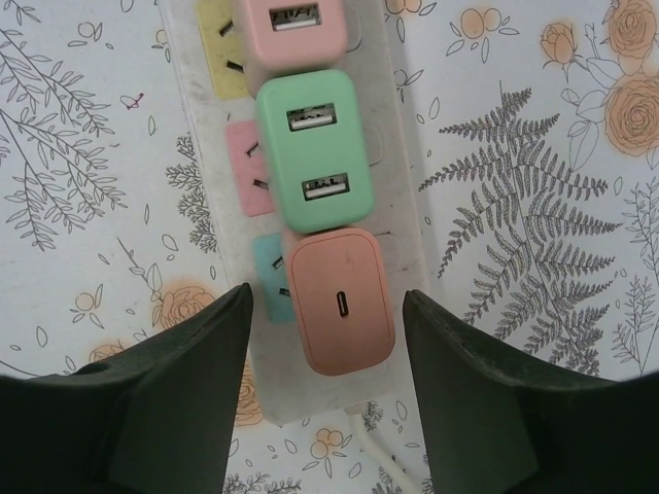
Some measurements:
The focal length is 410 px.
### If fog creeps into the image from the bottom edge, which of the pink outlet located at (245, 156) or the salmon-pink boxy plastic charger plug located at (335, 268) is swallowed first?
The salmon-pink boxy plastic charger plug

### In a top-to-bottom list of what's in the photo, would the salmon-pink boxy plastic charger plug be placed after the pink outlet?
Yes

